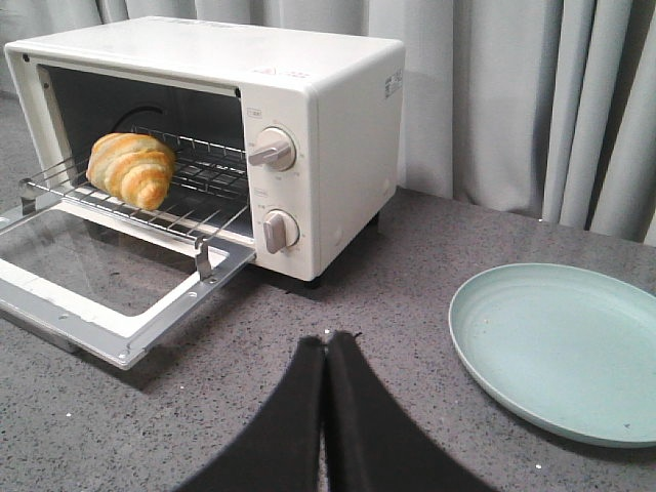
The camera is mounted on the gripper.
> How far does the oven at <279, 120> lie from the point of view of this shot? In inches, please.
15.9 inches.
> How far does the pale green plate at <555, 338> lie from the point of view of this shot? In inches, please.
17.3 inches.
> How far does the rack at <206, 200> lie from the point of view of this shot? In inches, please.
23.8 inches.
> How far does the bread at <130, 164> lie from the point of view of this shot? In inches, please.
19.4 inches.
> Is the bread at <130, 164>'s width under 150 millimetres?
Yep.
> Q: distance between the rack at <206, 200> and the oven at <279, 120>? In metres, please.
0.233 metres.
